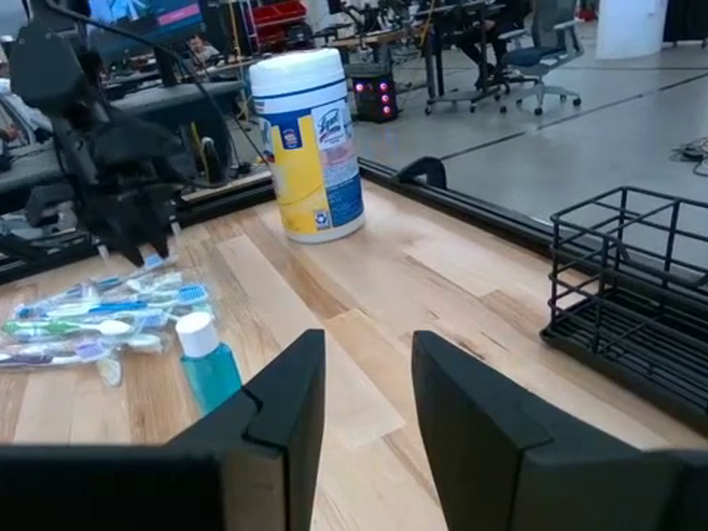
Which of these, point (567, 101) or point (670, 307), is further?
point (567, 101)

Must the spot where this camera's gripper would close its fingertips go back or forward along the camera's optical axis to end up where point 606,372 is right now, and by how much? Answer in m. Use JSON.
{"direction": "forward", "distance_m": 0.221}

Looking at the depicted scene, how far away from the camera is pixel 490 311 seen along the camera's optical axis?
41.3 centimetres

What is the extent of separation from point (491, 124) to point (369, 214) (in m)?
3.892

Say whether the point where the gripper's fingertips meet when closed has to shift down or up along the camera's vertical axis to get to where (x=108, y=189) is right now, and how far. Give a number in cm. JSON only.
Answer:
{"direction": "up", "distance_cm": 9.7}

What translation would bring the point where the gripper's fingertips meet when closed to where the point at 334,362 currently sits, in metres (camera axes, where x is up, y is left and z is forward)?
(-0.058, 0.020, 0.273)

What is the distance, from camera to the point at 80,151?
1.539 feet

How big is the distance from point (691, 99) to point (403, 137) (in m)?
2.224

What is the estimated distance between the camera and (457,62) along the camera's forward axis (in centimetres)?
556.0

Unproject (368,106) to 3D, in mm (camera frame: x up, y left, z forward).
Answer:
(1666, -139, 5060)

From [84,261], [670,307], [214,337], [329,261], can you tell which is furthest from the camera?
[84,261]

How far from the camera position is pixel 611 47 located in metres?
5.434

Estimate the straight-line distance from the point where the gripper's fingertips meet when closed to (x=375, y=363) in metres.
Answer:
0.271

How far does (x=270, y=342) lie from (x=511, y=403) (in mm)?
362

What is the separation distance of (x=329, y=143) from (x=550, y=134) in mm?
3586

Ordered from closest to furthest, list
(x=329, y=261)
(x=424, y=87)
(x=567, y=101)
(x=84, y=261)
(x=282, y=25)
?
(x=329, y=261) → (x=84, y=261) → (x=567, y=101) → (x=424, y=87) → (x=282, y=25)

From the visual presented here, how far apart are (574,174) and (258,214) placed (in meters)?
2.699

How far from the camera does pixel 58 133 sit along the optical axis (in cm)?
47.2

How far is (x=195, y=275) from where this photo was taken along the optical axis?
562 millimetres

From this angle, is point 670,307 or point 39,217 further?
point 39,217

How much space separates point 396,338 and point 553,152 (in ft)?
10.926

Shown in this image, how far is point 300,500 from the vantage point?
72mm

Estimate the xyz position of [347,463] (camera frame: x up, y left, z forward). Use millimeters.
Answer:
(-121, 4, 293)

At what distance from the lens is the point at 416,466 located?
11.22 inches

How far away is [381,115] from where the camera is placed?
16.300 feet

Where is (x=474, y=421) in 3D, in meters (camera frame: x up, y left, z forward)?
(-0.023, -0.018, 0.071)
